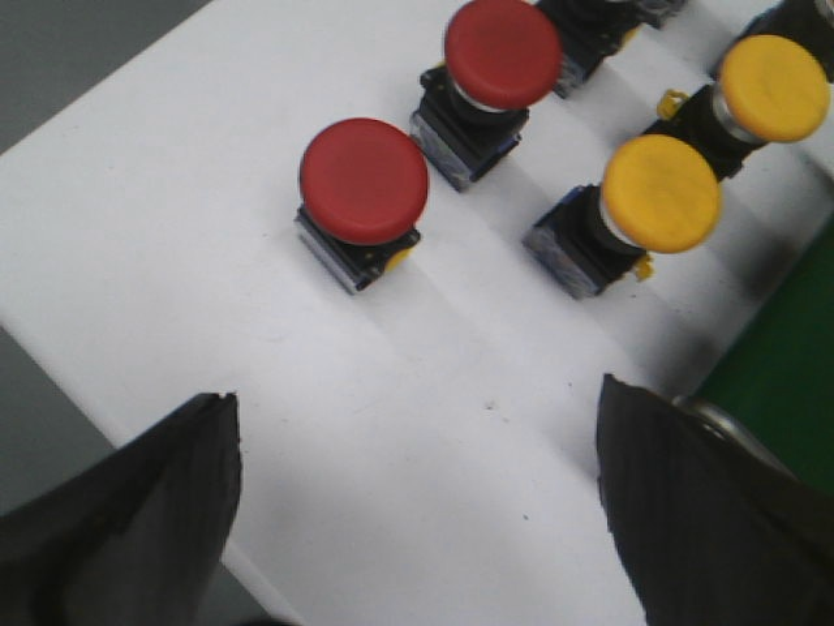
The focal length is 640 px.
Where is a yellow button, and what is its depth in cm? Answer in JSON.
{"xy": [661, 192], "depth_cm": 20.0}
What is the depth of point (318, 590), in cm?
22.9
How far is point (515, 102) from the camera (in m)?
0.201
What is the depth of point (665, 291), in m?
0.274
